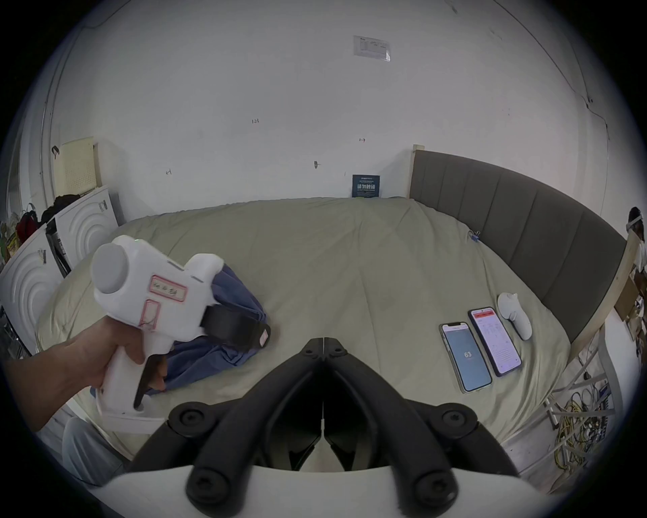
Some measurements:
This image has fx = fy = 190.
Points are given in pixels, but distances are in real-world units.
**How far are the point at (291, 338) and the point at (224, 395) from each other?**
Approximately 14.6 cm.

**How far are the point at (365, 140) and the point at (248, 216) from each other?**
Approximately 79.6 cm.

**How far are the point at (255, 408) and the point at (264, 193) from each other?**
Approximately 118.1 cm.

**Need depth of the point at (463, 134) from the camera.**
Approximately 93.2 cm.

**Tell me how far into the scene the point at (248, 216) sits, measured from the camera.**
Approximately 79.3 cm.

**Please report the distance between the lens and the point at (365, 140).**
Approximately 97.5 cm.

